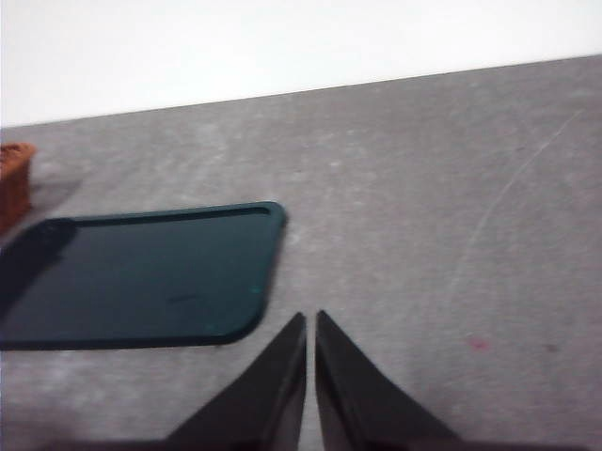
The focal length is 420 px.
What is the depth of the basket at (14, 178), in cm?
46.2
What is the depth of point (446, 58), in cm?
62.8
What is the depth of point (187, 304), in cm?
30.8
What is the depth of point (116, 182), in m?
0.510
